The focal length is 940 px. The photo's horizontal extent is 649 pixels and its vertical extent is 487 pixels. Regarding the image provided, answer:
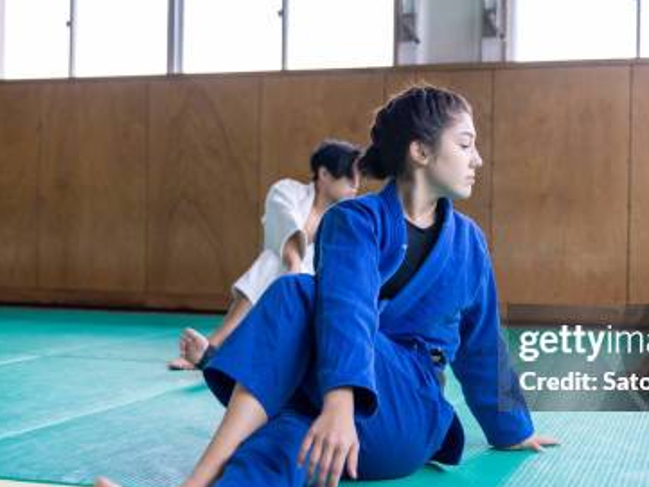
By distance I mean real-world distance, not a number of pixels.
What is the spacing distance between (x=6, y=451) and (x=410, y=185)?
134 cm

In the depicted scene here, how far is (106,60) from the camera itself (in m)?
8.06

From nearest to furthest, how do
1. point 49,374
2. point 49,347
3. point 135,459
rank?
point 135,459 < point 49,374 < point 49,347

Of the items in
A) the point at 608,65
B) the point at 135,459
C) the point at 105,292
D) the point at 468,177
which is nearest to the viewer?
the point at 468,177

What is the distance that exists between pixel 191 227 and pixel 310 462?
571cm

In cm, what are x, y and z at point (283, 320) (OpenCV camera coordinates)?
(-8, 15, 186)

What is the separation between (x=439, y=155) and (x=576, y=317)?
446 centimetres

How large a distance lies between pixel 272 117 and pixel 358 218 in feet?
17.0

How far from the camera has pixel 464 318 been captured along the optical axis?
236 cm

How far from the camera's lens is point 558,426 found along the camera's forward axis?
9.69 feet

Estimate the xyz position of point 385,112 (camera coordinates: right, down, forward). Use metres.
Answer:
(0.14, -0.31, 2.20)

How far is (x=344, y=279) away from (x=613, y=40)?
5.43 m

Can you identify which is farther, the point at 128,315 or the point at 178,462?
the point at 128,315

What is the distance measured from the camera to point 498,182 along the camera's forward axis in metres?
6.50

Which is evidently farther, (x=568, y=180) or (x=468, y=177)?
(x=568, y=180)

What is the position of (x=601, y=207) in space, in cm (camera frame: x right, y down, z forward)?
(188, -24, 623)

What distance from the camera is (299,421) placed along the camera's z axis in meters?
1.82

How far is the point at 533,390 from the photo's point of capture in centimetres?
361

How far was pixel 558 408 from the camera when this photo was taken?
331 centimetres

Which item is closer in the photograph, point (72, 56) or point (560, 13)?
point (560, 13)

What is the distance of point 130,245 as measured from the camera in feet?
24.5

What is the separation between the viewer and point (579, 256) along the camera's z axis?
6284mm

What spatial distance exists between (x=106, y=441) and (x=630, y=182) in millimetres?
4454
